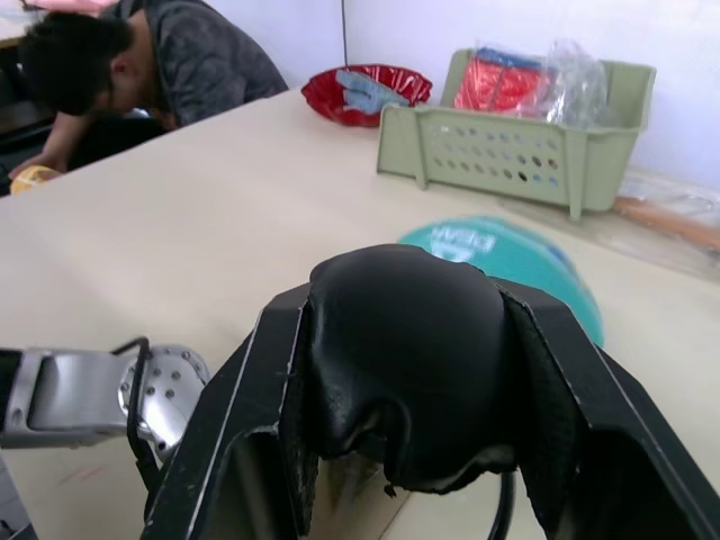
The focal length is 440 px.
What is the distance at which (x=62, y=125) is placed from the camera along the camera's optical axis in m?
1.11

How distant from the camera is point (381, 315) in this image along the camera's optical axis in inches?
2.64

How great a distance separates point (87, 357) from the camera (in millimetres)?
291

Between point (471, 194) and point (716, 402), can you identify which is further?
point (471, 194)

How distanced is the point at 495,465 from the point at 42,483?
1.340 feet

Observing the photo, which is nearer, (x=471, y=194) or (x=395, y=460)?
(x=395, y=460)

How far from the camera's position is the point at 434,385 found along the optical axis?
6.3cm

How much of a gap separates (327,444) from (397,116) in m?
0.55

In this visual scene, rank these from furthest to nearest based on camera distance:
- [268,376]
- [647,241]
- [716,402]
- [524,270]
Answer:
[647,241]
[716,402]
[524,270]
[268,376]

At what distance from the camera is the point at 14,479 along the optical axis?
340 millimetres

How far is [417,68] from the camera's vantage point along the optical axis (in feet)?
2.85

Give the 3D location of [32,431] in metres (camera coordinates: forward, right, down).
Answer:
(0.263, -0.201, 0.101)

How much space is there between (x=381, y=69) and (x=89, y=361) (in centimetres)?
73.2

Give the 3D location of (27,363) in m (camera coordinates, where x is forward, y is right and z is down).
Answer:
(0.270, -0.210, 0.062)

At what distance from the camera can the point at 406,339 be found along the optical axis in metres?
0.07

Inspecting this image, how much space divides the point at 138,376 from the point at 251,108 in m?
0.69

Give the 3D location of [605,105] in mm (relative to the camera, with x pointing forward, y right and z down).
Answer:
(503, 287, -188)

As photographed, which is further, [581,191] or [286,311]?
[581,191]

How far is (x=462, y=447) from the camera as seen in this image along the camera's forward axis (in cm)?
6.2

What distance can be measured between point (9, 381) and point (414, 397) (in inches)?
11.88

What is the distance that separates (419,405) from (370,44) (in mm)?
994

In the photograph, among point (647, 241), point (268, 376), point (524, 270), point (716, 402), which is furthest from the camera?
point (647, 241)

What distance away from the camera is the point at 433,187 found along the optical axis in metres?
0.60
